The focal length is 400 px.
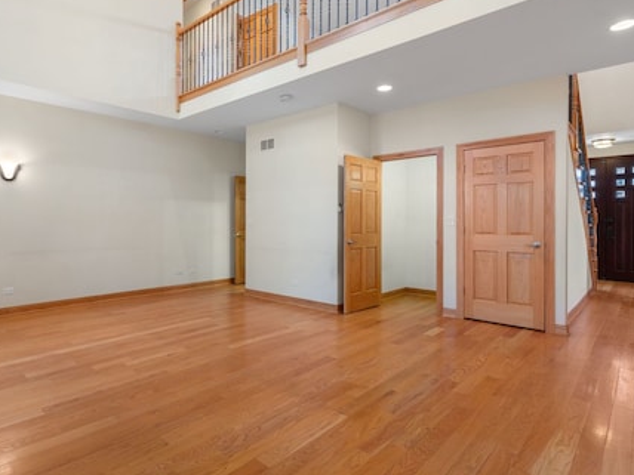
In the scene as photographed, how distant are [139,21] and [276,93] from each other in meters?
2.56

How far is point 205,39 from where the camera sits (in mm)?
6206

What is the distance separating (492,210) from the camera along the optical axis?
16.2 feet

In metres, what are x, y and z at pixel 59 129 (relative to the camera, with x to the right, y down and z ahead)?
(-3.54, -1.49, 5.08)

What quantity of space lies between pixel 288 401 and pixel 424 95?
4.00 meters

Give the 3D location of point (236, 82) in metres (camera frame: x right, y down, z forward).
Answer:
(-1.04, -1.98, 4.93)

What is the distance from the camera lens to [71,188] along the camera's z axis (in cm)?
524

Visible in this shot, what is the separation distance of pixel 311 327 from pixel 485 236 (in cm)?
232

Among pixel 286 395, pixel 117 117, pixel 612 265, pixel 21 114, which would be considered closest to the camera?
pixel 286 395

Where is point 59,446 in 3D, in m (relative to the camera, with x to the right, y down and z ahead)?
(-1.36, 1.10, 2.02)

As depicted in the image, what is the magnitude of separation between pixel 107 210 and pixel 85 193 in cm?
41

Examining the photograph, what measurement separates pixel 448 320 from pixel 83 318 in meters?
4.42

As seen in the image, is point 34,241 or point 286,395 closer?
point 286,395

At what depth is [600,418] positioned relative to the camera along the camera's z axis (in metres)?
2.65

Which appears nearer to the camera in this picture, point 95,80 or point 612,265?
point 95,80

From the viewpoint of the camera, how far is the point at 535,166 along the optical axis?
184 inches

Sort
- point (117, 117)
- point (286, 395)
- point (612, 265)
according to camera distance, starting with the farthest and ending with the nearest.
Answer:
1. point (612, 265)
2. point (117, 117)
3. point (286, 395)

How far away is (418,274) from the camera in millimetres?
6840

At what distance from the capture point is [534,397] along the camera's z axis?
2915mm

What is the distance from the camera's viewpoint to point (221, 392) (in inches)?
108

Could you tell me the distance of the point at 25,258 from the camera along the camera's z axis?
4.84m

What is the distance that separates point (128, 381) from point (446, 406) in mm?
2224

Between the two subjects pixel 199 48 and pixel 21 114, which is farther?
pixel 199 48
